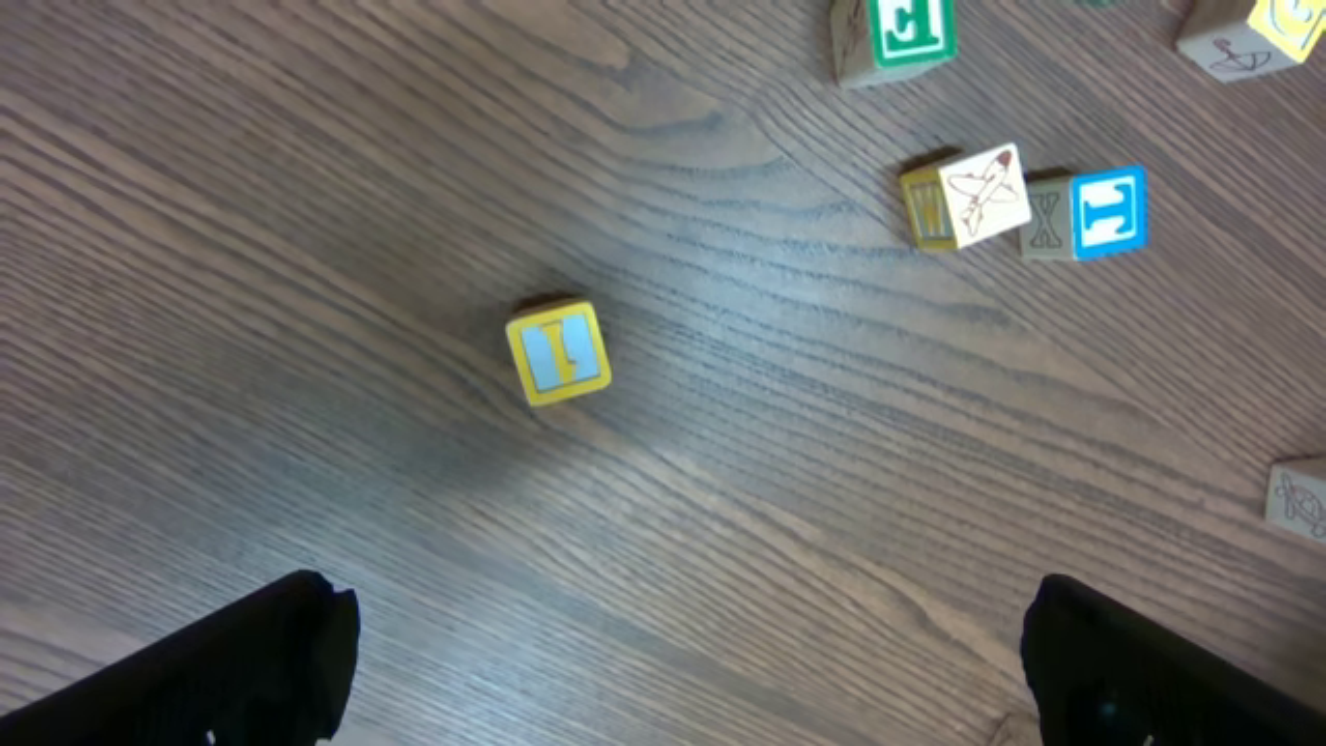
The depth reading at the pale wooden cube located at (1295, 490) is 12 inches.
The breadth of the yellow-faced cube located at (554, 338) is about 1 inch.
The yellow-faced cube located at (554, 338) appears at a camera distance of 9 inches.
